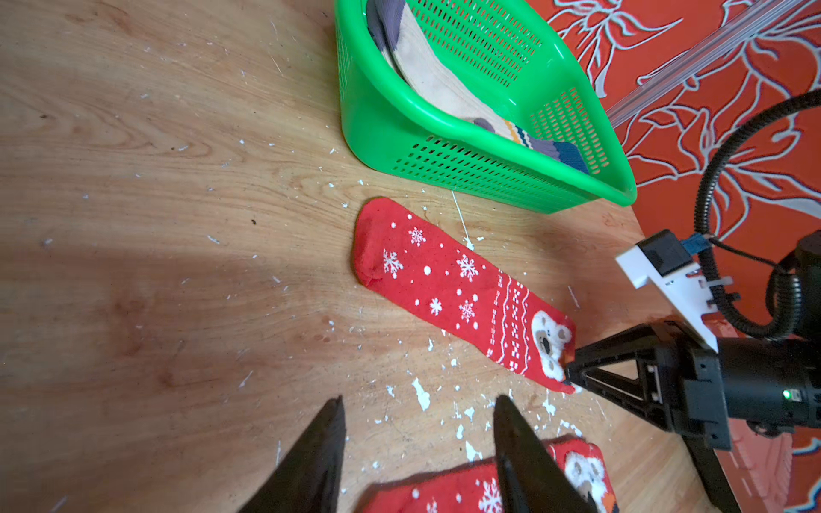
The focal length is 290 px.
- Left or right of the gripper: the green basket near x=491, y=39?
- right
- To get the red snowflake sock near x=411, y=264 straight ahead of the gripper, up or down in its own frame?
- down
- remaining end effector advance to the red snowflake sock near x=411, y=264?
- 14.0 cm
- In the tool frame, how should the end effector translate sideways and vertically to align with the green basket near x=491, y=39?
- right 10.0 cm, then up 14.6 cm
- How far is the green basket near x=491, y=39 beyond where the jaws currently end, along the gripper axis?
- 38.5 cm
